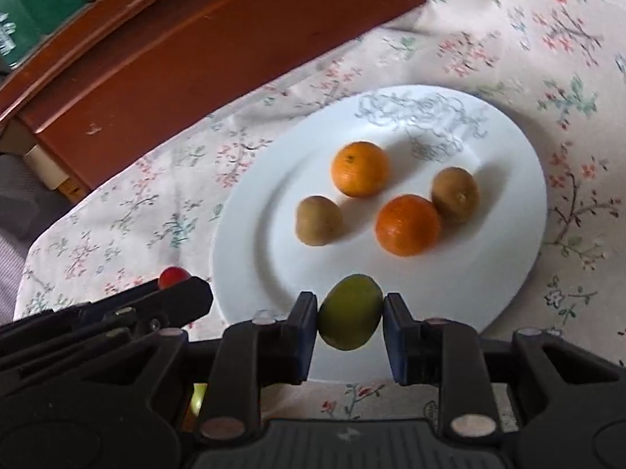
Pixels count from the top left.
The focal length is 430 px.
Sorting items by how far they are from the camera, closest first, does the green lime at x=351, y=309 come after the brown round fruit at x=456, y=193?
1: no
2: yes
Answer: 1
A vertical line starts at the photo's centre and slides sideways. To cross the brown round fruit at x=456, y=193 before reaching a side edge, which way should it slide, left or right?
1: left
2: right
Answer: 2
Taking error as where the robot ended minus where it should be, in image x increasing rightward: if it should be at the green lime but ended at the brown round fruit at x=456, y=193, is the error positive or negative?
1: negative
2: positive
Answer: 2
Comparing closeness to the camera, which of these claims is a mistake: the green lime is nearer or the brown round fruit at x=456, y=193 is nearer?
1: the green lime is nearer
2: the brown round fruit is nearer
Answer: 2
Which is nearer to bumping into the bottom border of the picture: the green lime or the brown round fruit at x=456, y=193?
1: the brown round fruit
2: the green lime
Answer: 2
